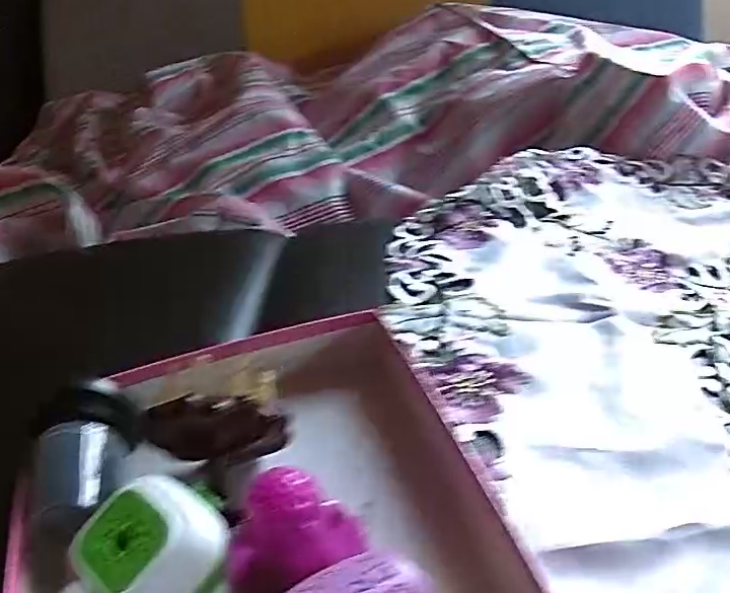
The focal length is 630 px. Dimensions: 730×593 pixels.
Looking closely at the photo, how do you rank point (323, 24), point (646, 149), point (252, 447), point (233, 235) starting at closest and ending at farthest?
point (252, 447), point (233, 235), point (646, 149), point (323, 24)

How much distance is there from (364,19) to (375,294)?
2.179 feet

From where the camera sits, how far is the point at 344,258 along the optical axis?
45.2cm

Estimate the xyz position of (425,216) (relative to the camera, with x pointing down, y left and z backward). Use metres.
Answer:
(-0.063, -0.046, -0.485)

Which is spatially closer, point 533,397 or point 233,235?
point 533,397

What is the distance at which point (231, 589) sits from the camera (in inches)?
8.49

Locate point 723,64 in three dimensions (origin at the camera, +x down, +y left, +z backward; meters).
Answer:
(-0.339, -0.453, -0.691)

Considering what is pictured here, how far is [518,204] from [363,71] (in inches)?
14.20

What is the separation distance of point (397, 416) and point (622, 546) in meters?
0.121

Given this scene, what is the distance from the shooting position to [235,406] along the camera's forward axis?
23.3 centimetres

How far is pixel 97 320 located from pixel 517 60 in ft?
1.824

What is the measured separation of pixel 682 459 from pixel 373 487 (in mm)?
153

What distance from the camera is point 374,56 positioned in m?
0.773

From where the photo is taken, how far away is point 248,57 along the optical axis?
82.6cm

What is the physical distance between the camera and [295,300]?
0.414m

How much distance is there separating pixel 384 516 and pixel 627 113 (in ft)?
1.732

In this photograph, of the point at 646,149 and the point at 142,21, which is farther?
the point at 142,21

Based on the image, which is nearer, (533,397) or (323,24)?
(533,397)

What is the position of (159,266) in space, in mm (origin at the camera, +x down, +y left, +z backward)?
(-30, 162, -480)

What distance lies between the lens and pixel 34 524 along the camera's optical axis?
0.217 meters

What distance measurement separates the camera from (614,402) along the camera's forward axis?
12.02 inches

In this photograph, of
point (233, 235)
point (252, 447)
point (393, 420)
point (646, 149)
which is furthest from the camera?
point (646, 149)

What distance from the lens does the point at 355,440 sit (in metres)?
0.283
